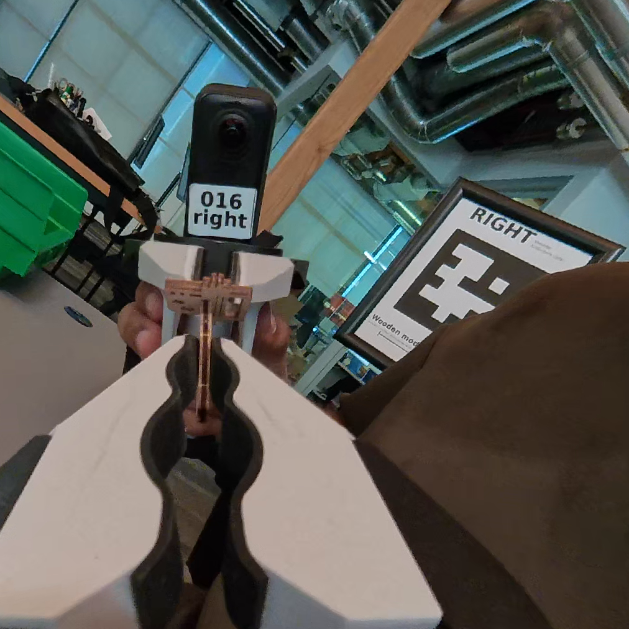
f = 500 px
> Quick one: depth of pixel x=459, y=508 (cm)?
23.4 centimetres
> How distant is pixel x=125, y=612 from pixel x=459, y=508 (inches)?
8.0 inches
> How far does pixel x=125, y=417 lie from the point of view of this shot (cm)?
9.2 centimetres
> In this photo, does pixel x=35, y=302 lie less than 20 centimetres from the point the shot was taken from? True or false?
false
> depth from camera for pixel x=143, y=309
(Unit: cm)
25.6 centimetres
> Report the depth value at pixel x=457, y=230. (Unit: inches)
33.7 inches
